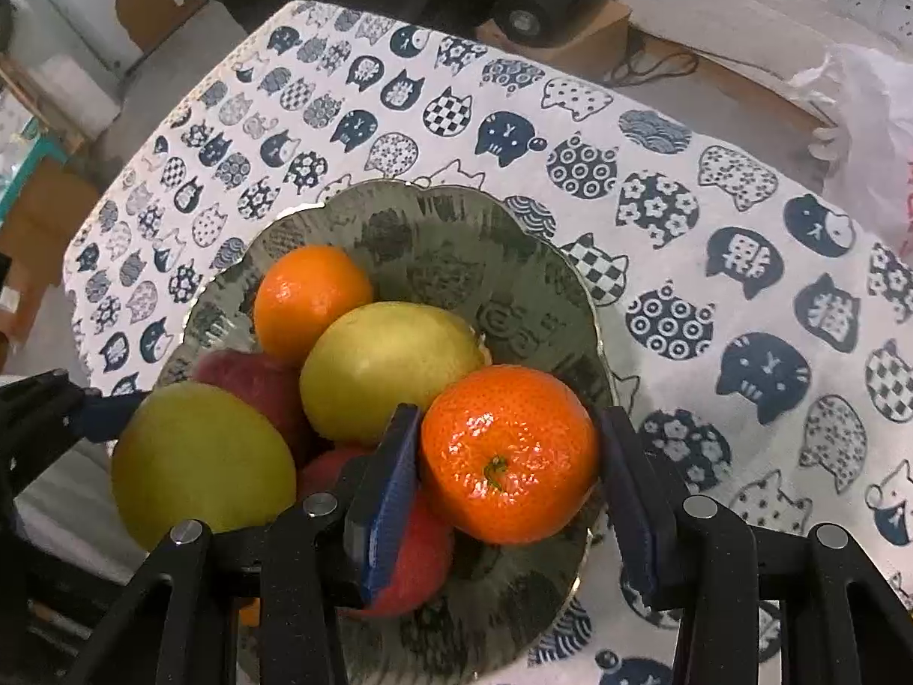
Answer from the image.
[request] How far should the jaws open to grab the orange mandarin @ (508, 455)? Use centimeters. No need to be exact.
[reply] 4 centimeters
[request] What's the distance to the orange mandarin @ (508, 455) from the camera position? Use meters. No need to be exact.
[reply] 0.10 meters
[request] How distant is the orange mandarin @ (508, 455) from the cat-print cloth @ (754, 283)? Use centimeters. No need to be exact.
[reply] 15 centimeters
